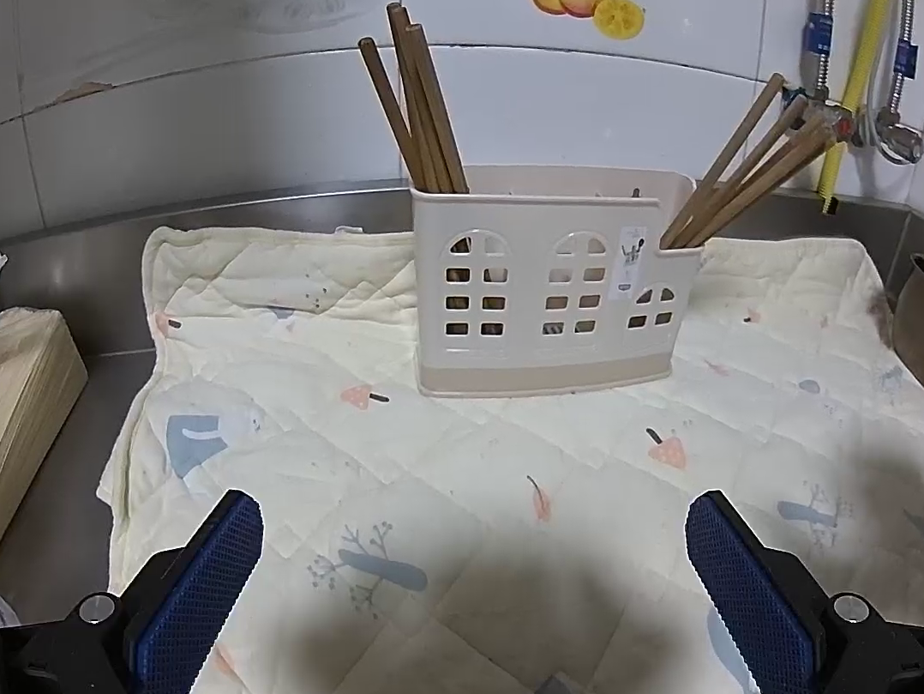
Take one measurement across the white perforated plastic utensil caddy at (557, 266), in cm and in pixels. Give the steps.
Actual span ≈ 15.6 cm
Opposite edges: (554, 166), (562, 391)
Span in pixels = √((562 − 554)² + (391 − 166)²) = 225 px
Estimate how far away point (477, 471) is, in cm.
30.6
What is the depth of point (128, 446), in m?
0.273
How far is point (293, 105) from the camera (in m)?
0.356
